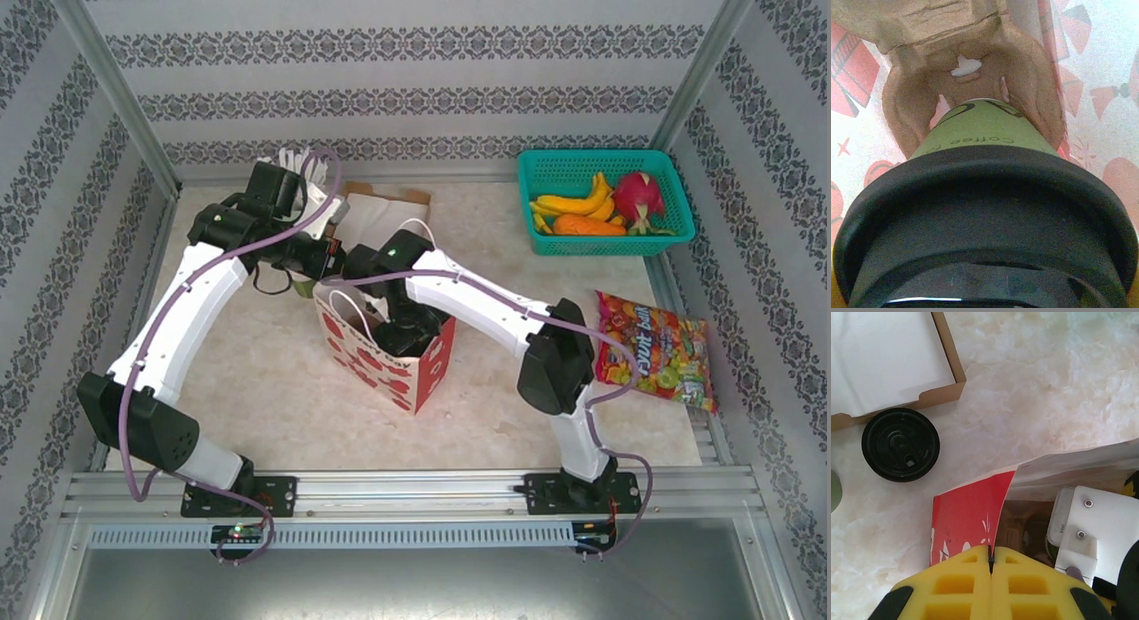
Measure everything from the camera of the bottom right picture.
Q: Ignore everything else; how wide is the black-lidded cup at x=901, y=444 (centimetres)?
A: Approximately 9.0 cm
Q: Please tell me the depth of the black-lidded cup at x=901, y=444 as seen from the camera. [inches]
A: Approximately 12.5 in
